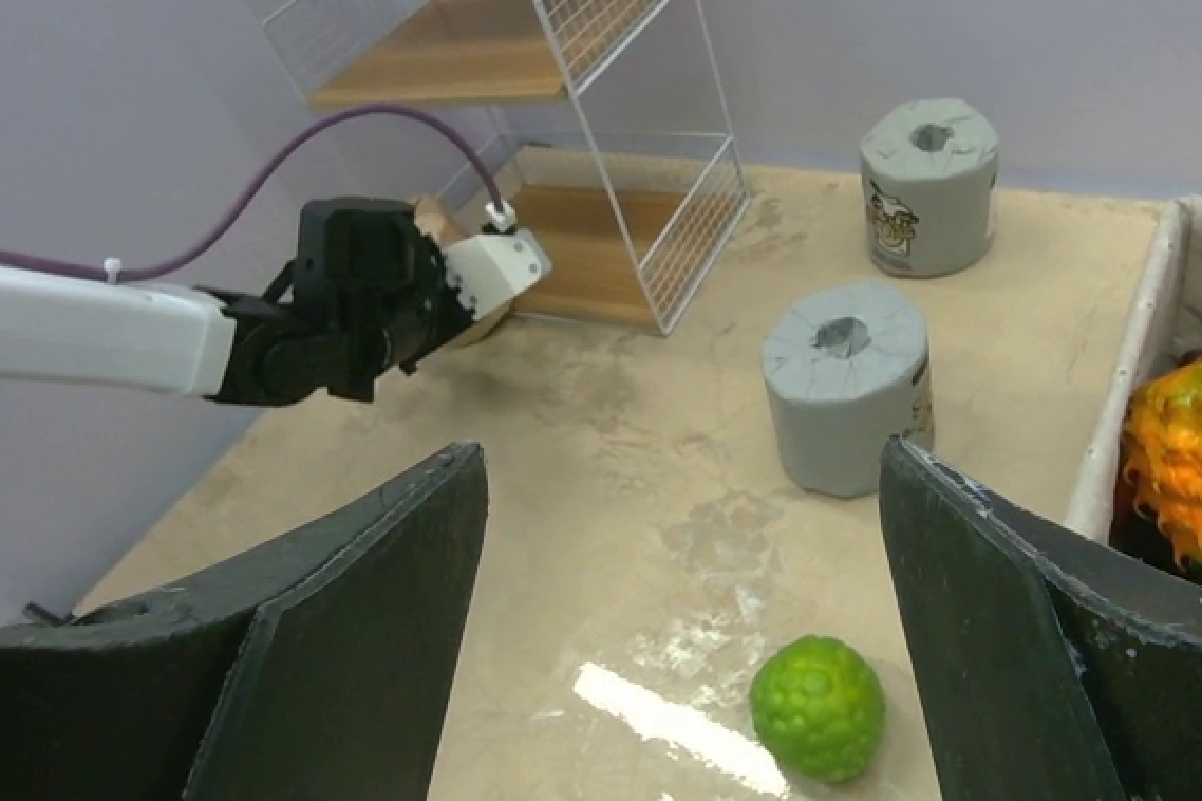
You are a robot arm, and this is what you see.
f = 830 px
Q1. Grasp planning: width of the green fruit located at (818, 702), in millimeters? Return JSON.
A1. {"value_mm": 69}

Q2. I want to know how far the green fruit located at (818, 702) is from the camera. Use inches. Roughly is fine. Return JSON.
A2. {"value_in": 17}

